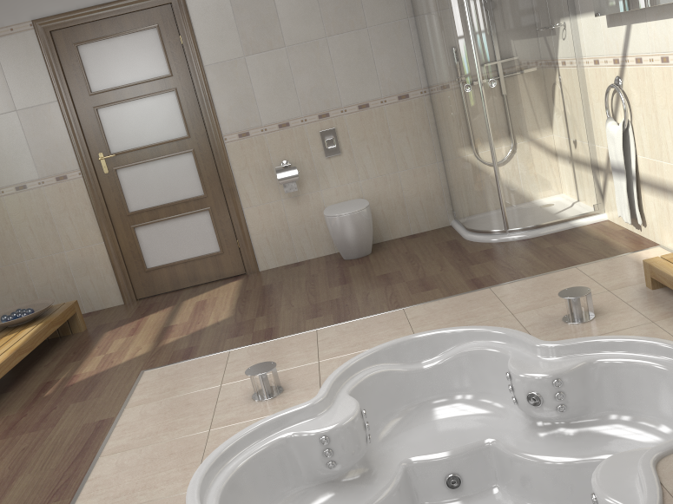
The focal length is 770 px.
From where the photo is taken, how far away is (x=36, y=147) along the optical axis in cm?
569

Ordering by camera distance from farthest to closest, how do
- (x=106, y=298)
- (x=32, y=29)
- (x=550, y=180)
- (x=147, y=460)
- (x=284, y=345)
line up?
(x=106, y=298), (x=32, y=29), (x=550, y=180), (x=284, y=345), (x=147, y=460)

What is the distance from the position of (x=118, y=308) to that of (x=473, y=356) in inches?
126

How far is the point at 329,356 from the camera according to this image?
3859 mm

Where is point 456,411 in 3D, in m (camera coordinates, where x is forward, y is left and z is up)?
(3.76, -0.59, -0.79)

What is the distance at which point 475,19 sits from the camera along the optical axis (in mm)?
4825

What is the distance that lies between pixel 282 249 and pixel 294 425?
2.76m

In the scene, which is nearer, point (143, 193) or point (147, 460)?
point (147, 460)

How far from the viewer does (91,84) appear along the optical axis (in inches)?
222

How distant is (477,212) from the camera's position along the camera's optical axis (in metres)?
5.28

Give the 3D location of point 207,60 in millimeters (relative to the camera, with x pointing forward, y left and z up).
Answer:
(5608, 927, 1376)

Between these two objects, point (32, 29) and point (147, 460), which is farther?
point (32, 29)

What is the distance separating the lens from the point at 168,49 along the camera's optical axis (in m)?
5.59

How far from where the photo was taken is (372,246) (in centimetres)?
589

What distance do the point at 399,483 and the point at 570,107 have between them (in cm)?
279

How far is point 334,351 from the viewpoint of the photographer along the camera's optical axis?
12.8ft

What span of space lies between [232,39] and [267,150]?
0.82 metres

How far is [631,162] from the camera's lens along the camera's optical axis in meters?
4.40

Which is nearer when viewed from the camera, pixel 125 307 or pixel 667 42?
pixel 667 42

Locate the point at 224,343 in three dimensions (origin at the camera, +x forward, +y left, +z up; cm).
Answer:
(447, 65, -53)

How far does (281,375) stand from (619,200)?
2.34 metres

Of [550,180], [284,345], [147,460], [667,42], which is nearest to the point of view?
[147,460]

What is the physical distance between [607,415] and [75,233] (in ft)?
13.6
